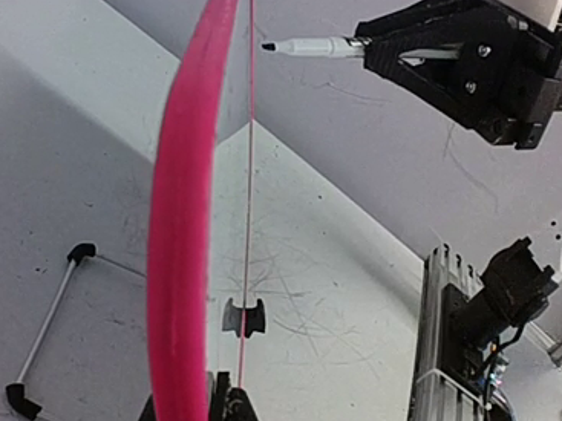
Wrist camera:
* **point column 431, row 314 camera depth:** 67.2 centimetres
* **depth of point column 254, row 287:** 50.8 centimetres
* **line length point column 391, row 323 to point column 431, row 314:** 8.8 centimetres
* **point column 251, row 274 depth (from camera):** 52.0 centimetres
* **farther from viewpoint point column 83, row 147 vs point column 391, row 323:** point column 391, row 323
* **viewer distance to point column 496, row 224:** 78.7 centimetres
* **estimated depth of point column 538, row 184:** 74.5 centimetres
